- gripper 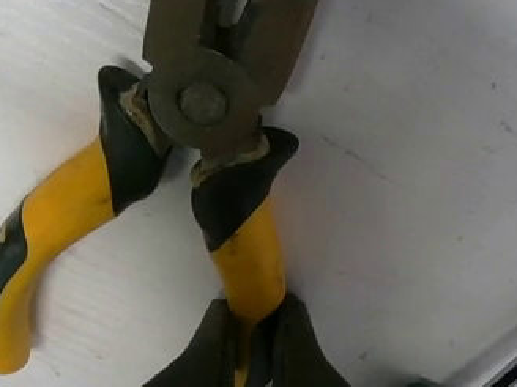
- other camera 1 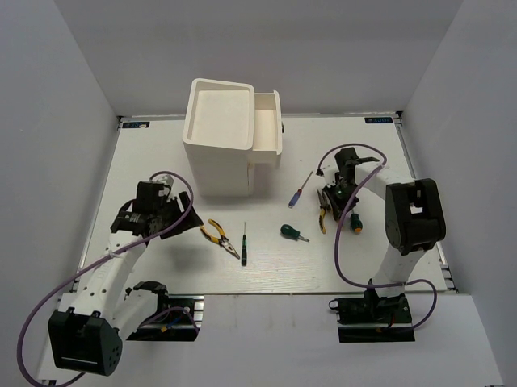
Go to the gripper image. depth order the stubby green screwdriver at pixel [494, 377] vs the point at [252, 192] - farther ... the stubby green screwdriver at pixel [494, 377]
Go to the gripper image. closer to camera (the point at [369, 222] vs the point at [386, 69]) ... the point at [386, 69]
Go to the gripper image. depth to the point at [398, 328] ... 5.7 inches
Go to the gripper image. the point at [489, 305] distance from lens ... 5.4 inches
